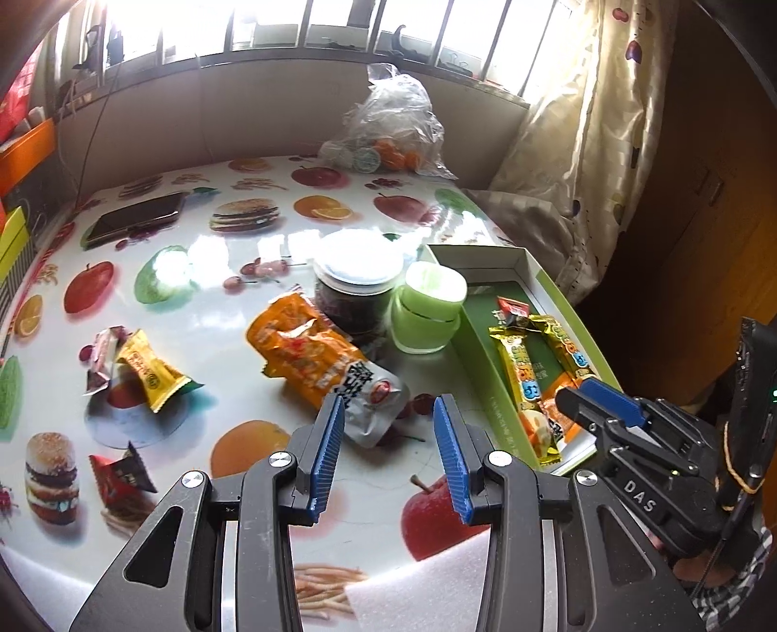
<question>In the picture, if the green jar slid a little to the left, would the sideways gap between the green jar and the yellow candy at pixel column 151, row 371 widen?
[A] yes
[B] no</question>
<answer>B</answer>
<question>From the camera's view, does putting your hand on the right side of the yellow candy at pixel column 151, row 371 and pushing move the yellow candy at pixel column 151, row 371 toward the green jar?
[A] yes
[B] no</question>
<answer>B</answer>
